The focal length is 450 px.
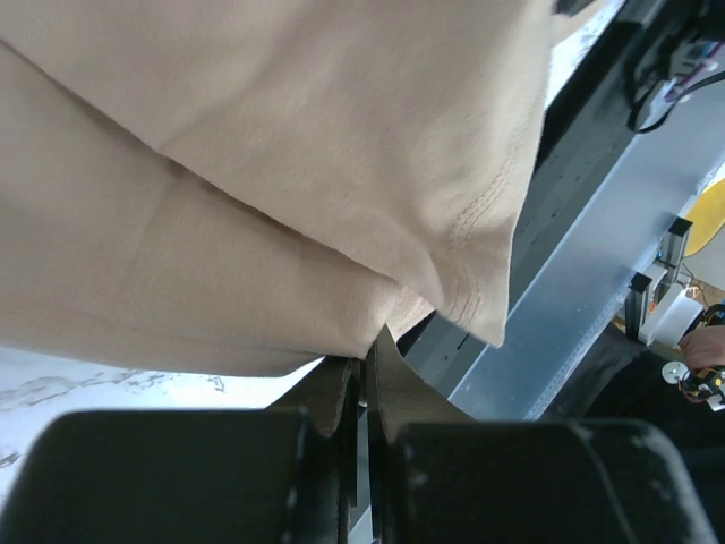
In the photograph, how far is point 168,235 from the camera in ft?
0.443

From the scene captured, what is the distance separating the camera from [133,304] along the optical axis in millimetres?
138

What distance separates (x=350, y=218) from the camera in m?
0.126

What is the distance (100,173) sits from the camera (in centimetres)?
12.5

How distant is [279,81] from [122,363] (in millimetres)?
102

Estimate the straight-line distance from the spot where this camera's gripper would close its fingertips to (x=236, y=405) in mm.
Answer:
106

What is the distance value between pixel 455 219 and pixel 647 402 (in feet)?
3.175

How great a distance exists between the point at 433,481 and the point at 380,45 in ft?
0.370

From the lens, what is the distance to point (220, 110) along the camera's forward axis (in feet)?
0.397

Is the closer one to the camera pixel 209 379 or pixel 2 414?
pixel 2 414

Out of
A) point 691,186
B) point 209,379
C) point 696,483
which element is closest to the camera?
point 209,379

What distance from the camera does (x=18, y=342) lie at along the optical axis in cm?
13.1

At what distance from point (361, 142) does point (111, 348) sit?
102mm

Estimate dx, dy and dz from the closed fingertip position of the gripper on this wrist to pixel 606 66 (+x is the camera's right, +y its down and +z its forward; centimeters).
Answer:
(17.0, -16.5, 16.1)

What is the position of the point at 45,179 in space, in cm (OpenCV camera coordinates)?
(-8.6, -2.5, 11.7)

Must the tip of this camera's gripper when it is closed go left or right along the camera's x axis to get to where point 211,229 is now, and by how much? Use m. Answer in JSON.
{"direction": "left", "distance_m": 0.046}

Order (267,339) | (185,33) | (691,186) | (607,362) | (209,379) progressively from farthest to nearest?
(607,362) > (691,186) > (209,379) > (267,339) > (185,33)

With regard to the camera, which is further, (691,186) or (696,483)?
(696,483)

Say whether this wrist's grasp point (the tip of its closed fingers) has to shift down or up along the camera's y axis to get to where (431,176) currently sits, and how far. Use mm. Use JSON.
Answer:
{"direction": "up", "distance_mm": 46}

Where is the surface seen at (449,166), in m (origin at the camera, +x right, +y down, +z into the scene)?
(0.023, -0.030, 0.125)

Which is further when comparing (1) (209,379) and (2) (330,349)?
(1) (209,379)

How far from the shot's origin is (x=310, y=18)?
115mm

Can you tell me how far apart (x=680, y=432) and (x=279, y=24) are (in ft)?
3.377

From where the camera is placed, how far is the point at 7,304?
125 mm

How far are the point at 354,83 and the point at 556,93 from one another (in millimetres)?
214

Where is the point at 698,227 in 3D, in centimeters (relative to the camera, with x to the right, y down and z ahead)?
(90.3, -12.7, 120.4)

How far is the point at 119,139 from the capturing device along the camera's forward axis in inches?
4.86
